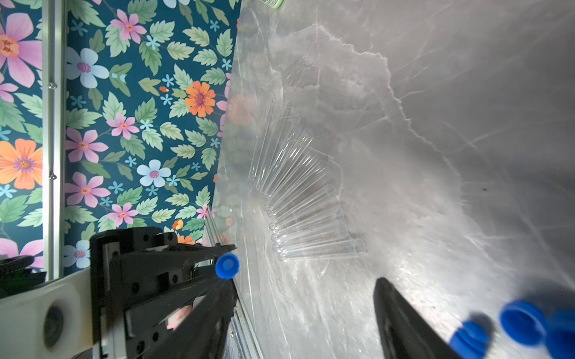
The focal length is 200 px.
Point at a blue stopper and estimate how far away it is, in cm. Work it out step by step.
Position in the image: (228, 262)
Opposite edges: (215, 266), (239, 266)
Apparent size = 239 - 215 = 24 px
Physical size ~ 1.6 cm
Distance = focal length * physical size / apparent size = 200 * 1.6 / 24 = 13.3 cm
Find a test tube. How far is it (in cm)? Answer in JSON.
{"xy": [350, 248], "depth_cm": 20.0}
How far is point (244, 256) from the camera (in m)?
0.422
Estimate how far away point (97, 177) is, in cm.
59.3
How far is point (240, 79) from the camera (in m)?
0.534
